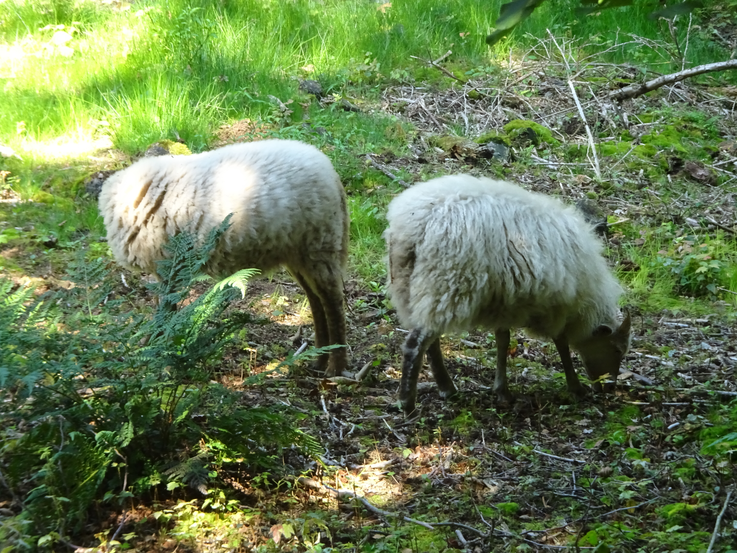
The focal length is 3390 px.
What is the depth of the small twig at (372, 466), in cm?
944.9
